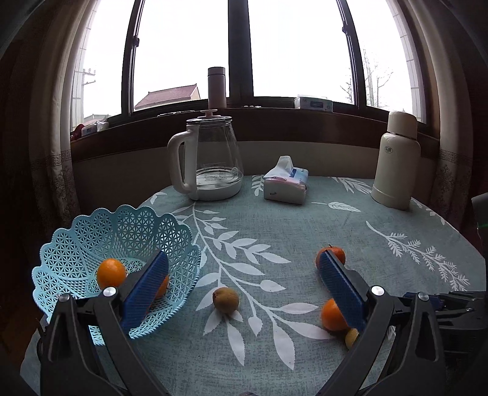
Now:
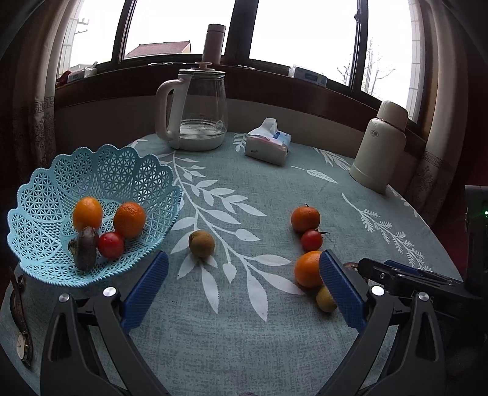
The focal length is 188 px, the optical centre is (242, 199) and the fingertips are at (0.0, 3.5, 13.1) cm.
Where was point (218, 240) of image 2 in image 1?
[242, 293]
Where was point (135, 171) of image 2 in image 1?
[155, 230]
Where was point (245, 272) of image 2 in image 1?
[271, 323]
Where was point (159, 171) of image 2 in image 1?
[178, 230]
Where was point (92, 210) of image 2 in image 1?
[115, 271]
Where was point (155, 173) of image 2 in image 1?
[174, 232]
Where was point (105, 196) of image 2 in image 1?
[127, 254]
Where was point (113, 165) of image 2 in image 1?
[133, 225]
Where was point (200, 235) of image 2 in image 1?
[224, 293]
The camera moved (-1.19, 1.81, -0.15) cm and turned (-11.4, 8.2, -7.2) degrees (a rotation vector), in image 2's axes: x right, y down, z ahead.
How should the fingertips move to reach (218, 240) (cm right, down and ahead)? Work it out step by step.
In image 1: (242, 293)
Lens distortion: small
Without the rotation = (242, 293) rotated by (11.4, -8.2, 7.2) degrees = (207, 249)
Parallax in x = 207 - 218 = -11 px
Pixels from centre = 207 - 242 = -35 px
Depth = (focal length * move right - pixels from centre * move ahead) / parallax = (188 * (-1.19) - (-35) * (-0.15)) / (-11) = (-223.72 - 5.25) / (-11) = -228.97 / (-11) = 20.8 cm
Right of the camera = (x - centre x) * depth / focal length = (218 - 242) * 20.8 / 188 = -2.7 cm
Down from the camera = (y - centre y) * depth / focal length = (240 - 199) * 20.8 / 188 = 4.5 cm
From the fingertips = (right, down, depth) - fingertips = (-2.7, 4.5, 20.8) - (0.0, 3.5, 13.1) = (-2.7, 1.0, 7.7) cm
Between the fingers? no
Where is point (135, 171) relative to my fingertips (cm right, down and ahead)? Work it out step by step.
In image 1: (155, 230)
Lens distortion: too large to triangulate
Estimated depth ≈ 23.0 cm
Right of the camera ≈ -14.9 cm
Down from the camera ≈ -4.0 cm
From the fingertips = (right, down, depth) - fingertips = (-14.9, -4.0, 23.0) - (0.0, 3.5, 13.1) = (-14.9, -7.5, 9.9) cm
Between the fingers? no
